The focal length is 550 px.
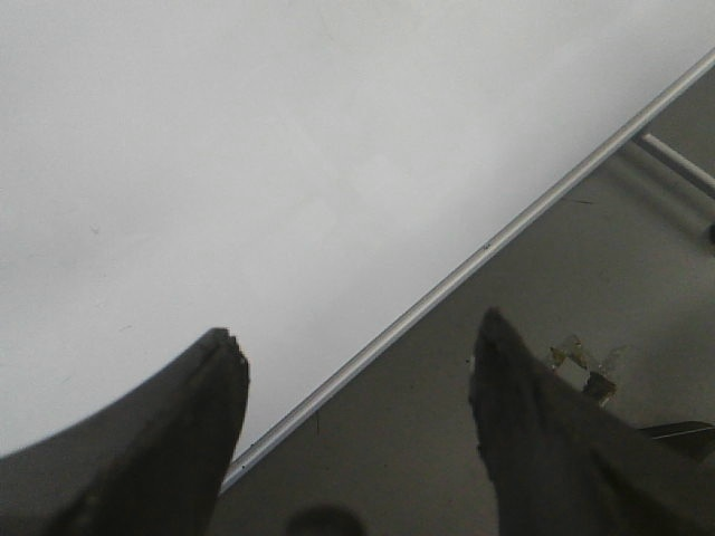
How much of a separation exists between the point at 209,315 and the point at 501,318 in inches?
11.88

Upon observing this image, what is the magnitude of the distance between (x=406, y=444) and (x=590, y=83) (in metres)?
0.736

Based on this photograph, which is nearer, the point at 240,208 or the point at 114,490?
the point at 114,490

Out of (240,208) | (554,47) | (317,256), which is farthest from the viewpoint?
(554,47)

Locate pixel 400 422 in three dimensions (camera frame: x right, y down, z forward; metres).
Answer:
(0.078, 0.329, 1.022)

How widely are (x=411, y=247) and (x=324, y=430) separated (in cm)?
67.8

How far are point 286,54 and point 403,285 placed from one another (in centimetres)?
21.4

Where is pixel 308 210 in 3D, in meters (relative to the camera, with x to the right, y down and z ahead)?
(-0.035, -0.024, 0.388)

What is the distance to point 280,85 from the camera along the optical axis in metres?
0.341

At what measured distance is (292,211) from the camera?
382mm

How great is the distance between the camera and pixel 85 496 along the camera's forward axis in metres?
0.062

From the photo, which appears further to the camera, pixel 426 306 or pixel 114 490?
pixel 426 306

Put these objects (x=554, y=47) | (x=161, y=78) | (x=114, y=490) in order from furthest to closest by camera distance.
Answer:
(x=554, y=47) → (x=161, y=78) → (x=114, y=490)

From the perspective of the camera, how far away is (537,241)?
3.748ft

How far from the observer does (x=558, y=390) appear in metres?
0.089

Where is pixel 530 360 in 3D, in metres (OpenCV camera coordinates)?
(0.031, 0.021, 0.099)

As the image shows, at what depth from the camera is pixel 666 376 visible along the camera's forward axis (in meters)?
1.001

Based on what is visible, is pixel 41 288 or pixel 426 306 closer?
pixel 41 288

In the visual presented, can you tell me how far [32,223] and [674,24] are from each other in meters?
0.538

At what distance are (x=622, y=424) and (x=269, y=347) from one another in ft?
1.180

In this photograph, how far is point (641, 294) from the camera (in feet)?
3.516

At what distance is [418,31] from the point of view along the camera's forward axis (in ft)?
1.231

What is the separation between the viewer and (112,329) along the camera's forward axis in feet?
1.154
